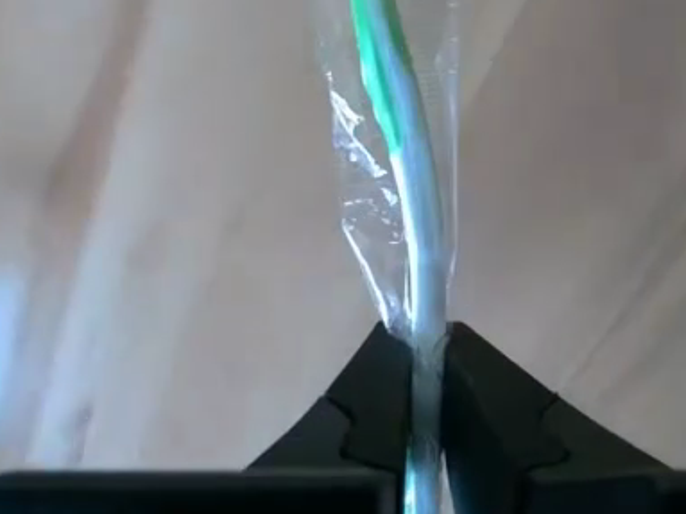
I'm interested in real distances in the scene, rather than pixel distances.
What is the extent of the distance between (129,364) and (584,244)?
14.8 centimetres

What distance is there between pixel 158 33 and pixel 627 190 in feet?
0.40

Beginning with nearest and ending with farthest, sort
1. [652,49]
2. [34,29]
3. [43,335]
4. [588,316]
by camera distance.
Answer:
[652,49], [588,316], [34,29], [43,335]

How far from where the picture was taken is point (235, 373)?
18.0 centimetres

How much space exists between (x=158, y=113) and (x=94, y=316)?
0.08 m

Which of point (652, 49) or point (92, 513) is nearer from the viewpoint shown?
point (92, 513)

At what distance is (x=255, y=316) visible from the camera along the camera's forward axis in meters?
0.17

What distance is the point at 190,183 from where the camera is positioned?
16.4 cm

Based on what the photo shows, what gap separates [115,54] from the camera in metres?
0.16

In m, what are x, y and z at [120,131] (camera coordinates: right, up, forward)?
(-0.063, 0.036, 0.167)

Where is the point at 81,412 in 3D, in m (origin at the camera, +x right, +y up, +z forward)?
(-0.095, -0.057, 0.214)

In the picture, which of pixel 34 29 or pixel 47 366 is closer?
pixel 34 29

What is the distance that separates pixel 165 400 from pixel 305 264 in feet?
0.25

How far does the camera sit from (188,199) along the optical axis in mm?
166

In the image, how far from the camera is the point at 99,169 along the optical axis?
0.573 feet

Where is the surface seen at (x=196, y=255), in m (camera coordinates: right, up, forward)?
(-0.043, 0.001, 0.172)

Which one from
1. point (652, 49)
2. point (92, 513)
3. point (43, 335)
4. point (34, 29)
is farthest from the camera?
point (43, 335)

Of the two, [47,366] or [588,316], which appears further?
[47,366]

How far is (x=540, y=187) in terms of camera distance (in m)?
0.13

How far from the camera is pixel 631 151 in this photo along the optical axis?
120 mm

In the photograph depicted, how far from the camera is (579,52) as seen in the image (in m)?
0.12

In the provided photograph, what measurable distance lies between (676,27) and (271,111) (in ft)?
0.30
